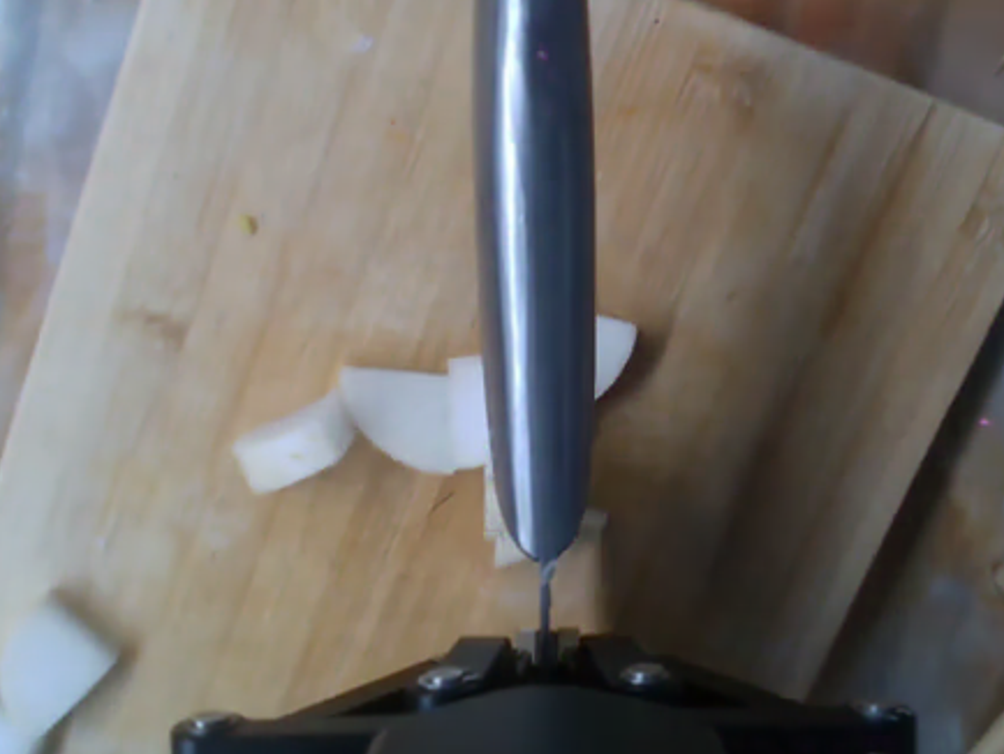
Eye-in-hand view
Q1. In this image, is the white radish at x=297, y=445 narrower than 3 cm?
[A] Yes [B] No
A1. A

